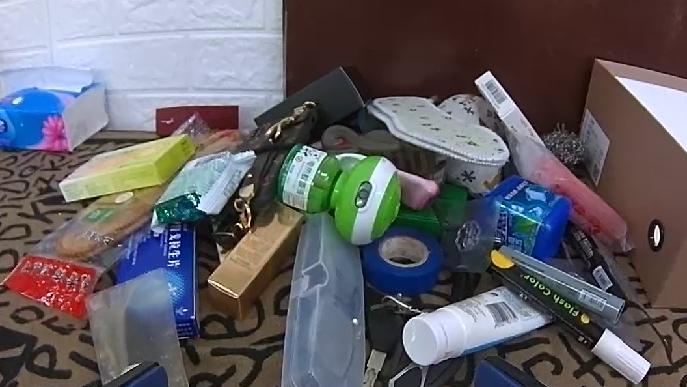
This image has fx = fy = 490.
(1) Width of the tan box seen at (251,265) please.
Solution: 3.3 cm.
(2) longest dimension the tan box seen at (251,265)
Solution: 8.9 cm.
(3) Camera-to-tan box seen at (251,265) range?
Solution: 31.4 cm.
